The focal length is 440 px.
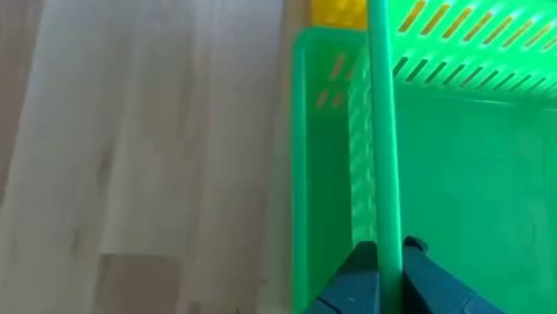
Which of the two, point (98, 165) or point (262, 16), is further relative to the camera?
point (262, 16)

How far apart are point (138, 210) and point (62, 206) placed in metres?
0.03

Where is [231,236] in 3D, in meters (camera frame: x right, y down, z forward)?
(-0.023, 0.041, 0.233)

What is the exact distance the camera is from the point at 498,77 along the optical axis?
0.17 metres

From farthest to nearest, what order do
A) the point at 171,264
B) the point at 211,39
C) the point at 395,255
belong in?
the point at 211,39, the point at 171,264, the point at 395,255

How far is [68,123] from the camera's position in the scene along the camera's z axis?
234mm

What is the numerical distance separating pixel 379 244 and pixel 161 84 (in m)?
0.18

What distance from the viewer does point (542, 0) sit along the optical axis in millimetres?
129

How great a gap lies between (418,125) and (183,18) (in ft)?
0.48

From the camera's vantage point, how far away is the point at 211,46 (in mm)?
254

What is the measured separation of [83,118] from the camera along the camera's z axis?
0.23 metres

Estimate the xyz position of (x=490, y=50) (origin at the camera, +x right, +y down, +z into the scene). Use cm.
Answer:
(7.7, -3.9, 15.4)

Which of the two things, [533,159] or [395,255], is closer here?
[395,255]

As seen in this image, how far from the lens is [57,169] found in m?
0.23

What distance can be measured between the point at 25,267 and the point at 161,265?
0.06 meters

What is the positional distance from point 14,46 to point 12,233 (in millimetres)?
91

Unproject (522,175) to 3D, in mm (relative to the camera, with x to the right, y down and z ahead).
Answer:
(107, 8, 179)

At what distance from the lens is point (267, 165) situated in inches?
9.59

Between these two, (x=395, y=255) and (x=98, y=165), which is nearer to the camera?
(x=395, y=255)

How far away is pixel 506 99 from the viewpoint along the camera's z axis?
0.18m

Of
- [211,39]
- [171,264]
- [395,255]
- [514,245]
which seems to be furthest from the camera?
[211,39]

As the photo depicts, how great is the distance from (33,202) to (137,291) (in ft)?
0.21

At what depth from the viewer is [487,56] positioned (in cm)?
15.7
